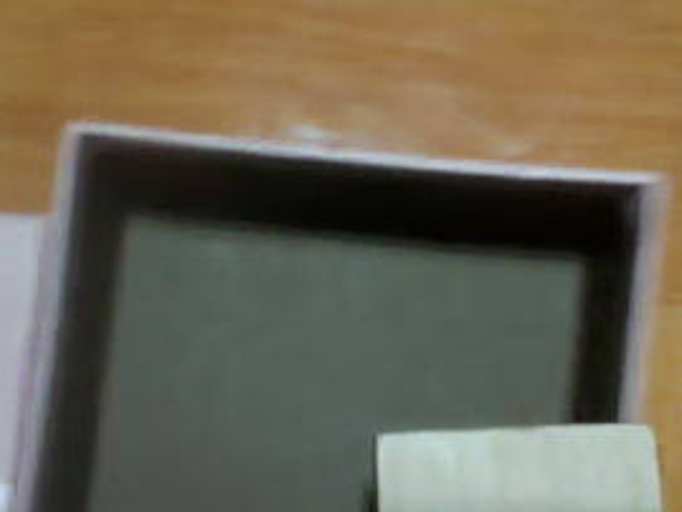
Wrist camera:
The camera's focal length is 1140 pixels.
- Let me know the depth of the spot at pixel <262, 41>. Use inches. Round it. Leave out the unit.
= 14
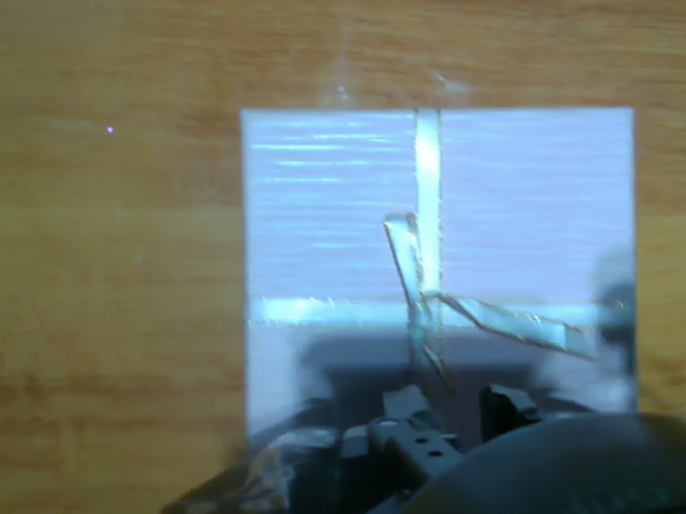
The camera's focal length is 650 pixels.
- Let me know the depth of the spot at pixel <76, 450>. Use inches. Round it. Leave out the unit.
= 13
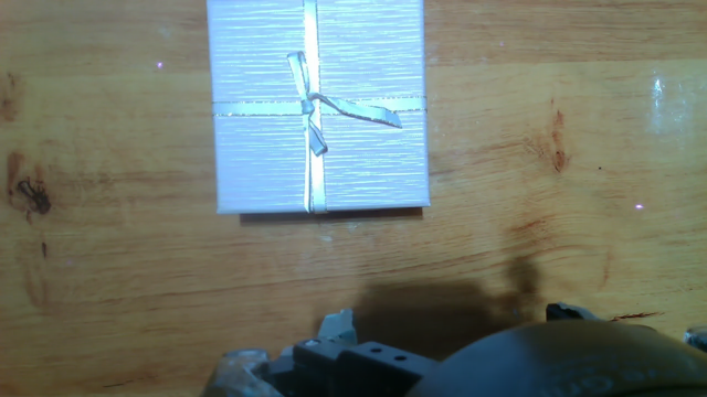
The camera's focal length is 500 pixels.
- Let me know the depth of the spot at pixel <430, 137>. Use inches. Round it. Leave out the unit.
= 17
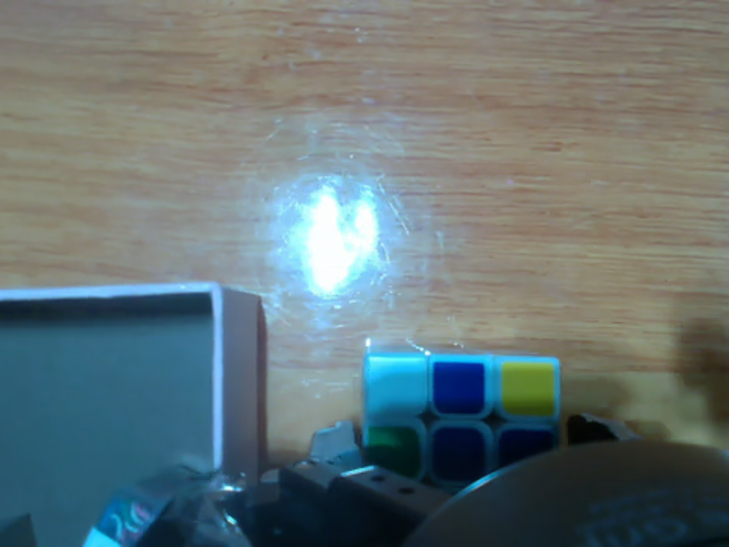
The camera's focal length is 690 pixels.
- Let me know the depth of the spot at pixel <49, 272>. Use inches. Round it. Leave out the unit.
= 10
